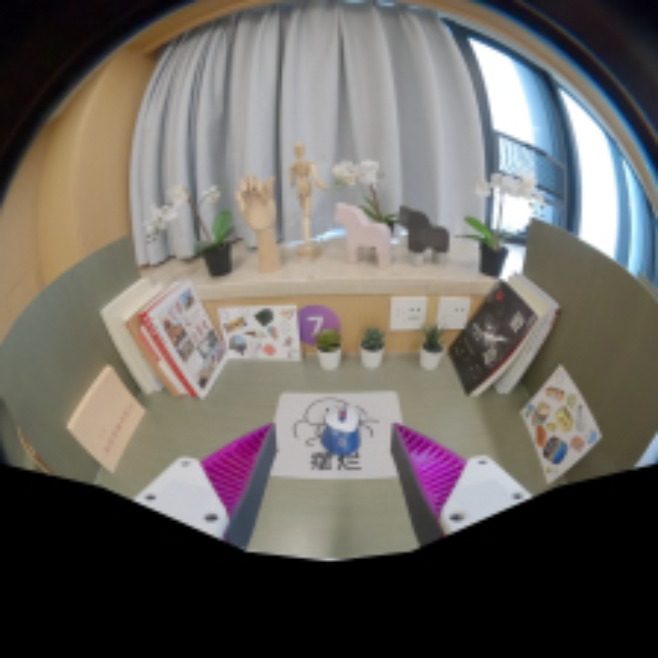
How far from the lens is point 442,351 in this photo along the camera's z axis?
1.894 ft

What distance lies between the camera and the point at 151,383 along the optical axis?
55.4 cm

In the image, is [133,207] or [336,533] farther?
[133,207]

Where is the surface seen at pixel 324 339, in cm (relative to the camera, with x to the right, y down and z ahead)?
(-1.2, 2.6, 60.2)

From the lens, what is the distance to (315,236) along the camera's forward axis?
89.9 cm

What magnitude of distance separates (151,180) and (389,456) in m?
1.17

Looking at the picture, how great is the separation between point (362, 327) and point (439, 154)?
66.7 cm

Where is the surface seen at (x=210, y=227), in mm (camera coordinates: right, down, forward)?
(-437, -367, 818)

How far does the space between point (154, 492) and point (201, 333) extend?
588 millimetres

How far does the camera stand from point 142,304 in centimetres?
49.7

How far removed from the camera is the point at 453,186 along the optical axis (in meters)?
0.75

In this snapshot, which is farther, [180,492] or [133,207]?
[133,207]

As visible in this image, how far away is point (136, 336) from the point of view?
0.47m

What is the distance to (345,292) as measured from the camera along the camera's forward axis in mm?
587

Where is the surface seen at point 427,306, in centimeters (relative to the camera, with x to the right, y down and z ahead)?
(23.6, -5.1, 59.0)

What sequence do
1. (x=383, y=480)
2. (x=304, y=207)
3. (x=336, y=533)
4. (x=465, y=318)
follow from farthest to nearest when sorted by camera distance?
1. (x=304, y=207)
2. (x=465, y=318)
3. (x=383, y=480)
4. (x=336, y=533)

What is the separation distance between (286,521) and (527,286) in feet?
2.23

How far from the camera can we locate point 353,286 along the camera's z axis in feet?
1.89

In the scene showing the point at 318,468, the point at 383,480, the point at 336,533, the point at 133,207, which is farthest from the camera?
the point at 133,207

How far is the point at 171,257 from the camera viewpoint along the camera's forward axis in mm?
925

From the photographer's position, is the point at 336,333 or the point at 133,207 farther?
the point at 133,207

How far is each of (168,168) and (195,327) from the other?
0.63 meters

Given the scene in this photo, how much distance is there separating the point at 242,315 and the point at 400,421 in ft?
1.49
